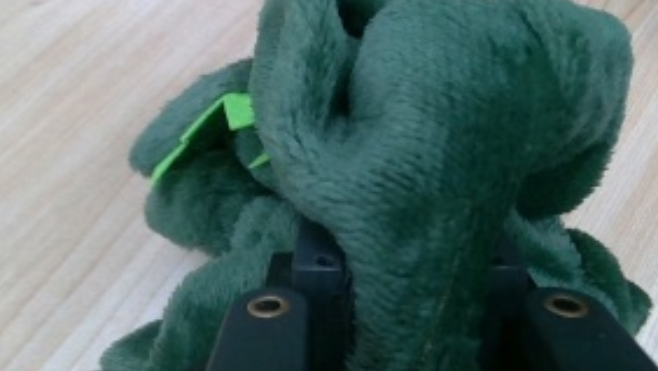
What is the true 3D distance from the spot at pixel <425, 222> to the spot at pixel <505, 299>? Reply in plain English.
Roughly 1.9 centimetres in a straight line.
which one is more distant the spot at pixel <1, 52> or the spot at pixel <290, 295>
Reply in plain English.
The spot at pixel <1, 52> is more distant.
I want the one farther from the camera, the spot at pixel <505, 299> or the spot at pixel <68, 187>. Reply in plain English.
I'd go with the spot at pixel <68, 187>.
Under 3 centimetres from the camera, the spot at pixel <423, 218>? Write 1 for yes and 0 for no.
0
